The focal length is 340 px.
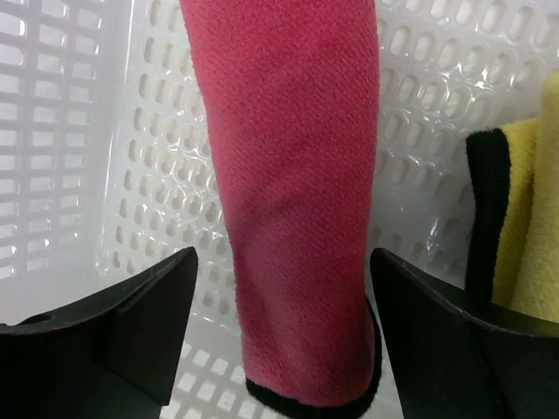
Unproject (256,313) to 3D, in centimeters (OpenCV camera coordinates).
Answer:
(-1.1, 3.5, 12.3)

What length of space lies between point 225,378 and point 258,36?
5.96 inches

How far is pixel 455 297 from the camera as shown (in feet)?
0.303

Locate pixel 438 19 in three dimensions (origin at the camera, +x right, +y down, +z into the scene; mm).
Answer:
(56, -73, 126)

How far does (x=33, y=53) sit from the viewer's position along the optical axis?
13.2cm

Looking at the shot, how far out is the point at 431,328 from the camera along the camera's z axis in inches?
3.41

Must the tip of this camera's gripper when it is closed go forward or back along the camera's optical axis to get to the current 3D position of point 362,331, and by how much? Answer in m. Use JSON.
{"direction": "back", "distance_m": 0.031}

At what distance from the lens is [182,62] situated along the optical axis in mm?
153

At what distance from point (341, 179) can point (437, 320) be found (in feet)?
0.151

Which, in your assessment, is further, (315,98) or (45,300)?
(45,300)

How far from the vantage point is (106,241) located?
0.612ft

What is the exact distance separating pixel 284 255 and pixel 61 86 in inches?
4.74

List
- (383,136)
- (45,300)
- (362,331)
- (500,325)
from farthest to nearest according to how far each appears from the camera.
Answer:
(45,300) → (383,136) → (362,331) → (500,325)

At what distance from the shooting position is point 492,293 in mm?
121

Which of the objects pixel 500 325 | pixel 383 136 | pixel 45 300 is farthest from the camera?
pixel 45 300

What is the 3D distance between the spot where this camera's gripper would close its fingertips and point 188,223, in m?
0.055

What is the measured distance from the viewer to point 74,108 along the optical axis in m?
0.150

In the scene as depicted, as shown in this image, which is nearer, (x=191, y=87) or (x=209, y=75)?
(x=209, y=75)

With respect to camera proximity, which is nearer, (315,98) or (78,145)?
(315,98)

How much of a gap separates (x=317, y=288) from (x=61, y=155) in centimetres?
13.0

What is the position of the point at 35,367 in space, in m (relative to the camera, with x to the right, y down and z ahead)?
(-0.040, 0.024, 0.054)

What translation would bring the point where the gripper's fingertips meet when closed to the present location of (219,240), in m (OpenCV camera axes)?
(-0.032, -0.005, 0.022)

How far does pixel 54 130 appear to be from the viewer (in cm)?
14.8

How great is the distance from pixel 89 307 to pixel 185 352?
10.3cm

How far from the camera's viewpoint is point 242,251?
11.8 cm

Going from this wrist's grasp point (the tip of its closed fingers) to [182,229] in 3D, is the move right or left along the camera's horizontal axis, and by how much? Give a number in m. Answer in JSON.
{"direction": "left", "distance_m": 0.051}
